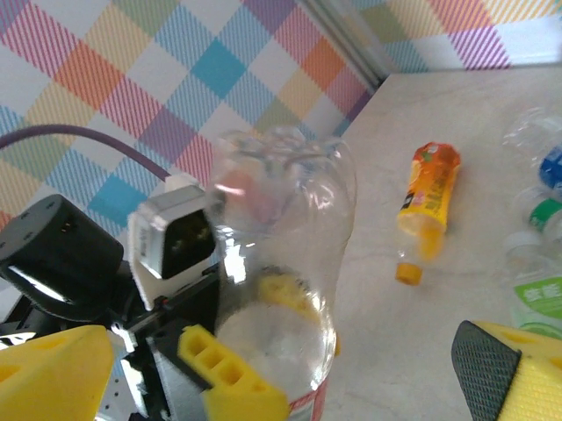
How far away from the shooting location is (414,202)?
0.45 m

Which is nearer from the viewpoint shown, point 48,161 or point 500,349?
point 500,349

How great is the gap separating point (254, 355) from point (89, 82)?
2.125 ft

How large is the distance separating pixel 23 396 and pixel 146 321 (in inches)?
5.45

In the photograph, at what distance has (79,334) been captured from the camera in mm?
83

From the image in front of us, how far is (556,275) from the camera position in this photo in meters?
0.30

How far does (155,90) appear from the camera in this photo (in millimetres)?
680

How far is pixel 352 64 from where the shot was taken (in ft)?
2.69

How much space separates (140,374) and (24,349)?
129 mm

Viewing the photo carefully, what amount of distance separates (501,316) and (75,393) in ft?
1.34

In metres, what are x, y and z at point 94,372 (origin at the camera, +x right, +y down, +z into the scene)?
(-0.046, 0.040, 0.086)

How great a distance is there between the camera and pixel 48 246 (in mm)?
205

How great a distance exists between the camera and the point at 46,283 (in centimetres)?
21.2

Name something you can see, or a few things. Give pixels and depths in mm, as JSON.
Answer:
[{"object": "loose orange cap", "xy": [407, 273], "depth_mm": 422}, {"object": "orange bottle", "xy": [428, 189], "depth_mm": 453}]

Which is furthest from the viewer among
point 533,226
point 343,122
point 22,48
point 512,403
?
point 343,122

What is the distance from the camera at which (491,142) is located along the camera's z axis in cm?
49.1

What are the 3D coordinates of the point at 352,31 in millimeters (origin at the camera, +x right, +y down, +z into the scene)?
(167, -400, 757)

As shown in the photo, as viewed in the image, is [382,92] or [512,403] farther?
[382,92]
